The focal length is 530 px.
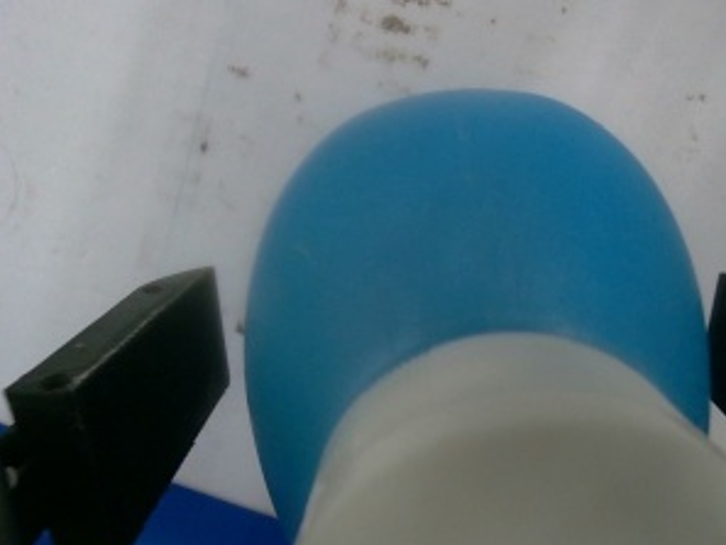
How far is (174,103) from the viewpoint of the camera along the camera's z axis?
0.685ft

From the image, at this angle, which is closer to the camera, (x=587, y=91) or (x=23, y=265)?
(x=587, y=91)

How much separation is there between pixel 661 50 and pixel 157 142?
0.195 m

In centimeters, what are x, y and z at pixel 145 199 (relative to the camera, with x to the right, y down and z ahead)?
(-8.6, -2.9, 21.9)

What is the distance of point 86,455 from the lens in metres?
0.068

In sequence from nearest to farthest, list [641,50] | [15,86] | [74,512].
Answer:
[74,512] < [641,50] < [15,86]

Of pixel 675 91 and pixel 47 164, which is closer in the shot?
pixel 675 91

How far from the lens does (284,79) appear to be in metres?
0.203

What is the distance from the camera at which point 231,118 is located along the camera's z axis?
0.208 meters

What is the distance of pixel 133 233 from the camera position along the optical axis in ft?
0.732

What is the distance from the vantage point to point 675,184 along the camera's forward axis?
0.200 metres

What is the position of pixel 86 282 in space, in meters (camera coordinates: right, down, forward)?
(-0.114, 0.004, 0.230)

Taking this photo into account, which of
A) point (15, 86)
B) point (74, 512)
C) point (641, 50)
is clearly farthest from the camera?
point (15, 86)

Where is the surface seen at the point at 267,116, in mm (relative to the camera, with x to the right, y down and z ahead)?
(-36, -60, 207)

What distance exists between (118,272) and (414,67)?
0.146 meters

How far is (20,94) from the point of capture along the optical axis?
0.698 feet

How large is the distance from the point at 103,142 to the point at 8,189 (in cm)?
4.5

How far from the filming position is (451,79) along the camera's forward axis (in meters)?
0.198

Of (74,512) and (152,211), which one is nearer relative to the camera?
(74,512)

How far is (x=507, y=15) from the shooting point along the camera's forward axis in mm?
191

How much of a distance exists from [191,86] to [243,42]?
0.026 meters

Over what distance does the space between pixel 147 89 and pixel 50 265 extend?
0.085 metres

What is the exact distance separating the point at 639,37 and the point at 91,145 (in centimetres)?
21.3
